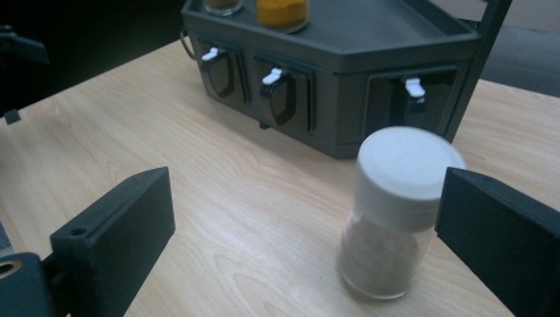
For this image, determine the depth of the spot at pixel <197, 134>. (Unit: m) About 0.43m.
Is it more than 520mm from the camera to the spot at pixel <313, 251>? No.
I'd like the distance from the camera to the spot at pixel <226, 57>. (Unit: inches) About 15in.
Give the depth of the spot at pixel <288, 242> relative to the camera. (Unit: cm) About 29cm.
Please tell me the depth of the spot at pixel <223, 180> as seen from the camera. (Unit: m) About 0.35m.
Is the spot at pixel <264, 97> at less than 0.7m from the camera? Yes.
